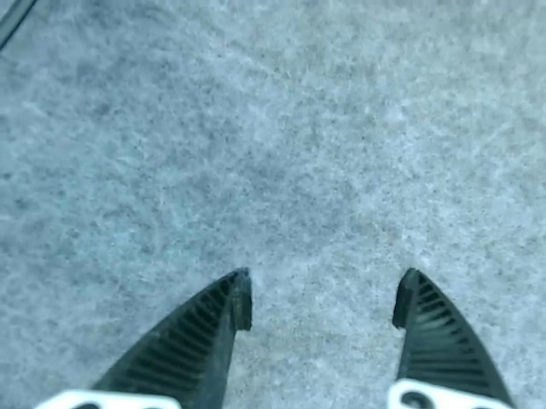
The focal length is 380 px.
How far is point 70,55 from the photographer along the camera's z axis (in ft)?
0.45

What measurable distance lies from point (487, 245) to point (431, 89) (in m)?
0.07

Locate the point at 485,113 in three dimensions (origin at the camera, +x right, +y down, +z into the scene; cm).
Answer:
(7.9, -3.6, 15.2)

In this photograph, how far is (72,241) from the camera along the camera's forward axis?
13.7cm

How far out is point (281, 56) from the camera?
0.14m

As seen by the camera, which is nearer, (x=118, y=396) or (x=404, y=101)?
(x=118, y=396)

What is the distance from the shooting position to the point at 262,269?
0.467ft

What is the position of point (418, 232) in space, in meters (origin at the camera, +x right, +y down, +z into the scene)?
(0.052, 0.010, 0.147)

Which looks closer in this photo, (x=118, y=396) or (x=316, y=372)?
(x=118, y=396)

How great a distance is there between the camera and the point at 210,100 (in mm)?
142

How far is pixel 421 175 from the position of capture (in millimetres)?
148

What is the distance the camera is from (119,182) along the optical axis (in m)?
0.14

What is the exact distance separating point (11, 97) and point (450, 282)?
0.572 ft

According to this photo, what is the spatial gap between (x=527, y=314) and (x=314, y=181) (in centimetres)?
9.9

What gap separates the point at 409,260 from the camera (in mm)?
147

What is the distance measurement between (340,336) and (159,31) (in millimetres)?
131

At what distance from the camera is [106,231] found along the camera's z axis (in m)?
0.14

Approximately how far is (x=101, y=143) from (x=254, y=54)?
6.5 cm

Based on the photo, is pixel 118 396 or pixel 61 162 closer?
pixel 118 396

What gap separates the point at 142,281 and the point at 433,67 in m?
0.14

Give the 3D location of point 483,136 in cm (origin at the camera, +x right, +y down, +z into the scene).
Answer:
(7.8, -2.7, 15.1)
